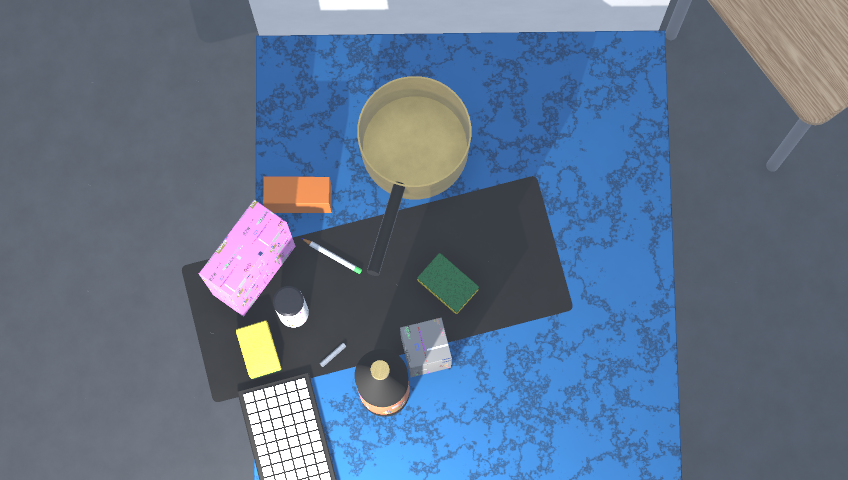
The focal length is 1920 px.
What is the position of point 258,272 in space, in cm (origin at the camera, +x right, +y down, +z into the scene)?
(-28.2, 5.5, 326.9)

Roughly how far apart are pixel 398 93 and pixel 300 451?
662mm

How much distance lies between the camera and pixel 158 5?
4407 mm

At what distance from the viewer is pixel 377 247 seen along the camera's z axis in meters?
3.286

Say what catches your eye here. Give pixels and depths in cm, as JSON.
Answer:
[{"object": "box", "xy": [426, 347], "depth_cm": 326.1}, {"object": "can", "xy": [290, 306], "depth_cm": 326.9}]

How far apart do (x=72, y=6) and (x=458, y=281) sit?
4.838 feet

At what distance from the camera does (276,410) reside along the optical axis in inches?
131.96

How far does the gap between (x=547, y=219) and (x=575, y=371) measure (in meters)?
0.278

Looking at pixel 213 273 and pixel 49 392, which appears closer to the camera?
pixel 213 273

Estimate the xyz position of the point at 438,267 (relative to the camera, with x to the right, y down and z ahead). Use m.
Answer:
(0.026, 0.049, 3.390)

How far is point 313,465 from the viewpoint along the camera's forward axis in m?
3.333

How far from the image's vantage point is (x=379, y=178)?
132.36 inches

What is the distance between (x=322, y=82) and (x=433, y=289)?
43.7 cm

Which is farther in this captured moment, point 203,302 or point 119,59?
point 119,59

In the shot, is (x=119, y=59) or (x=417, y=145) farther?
(x=119, y=59)

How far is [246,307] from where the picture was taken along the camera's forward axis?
11.056 ft

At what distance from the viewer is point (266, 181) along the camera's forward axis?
132.45 inches

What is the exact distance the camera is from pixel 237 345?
11.126ft
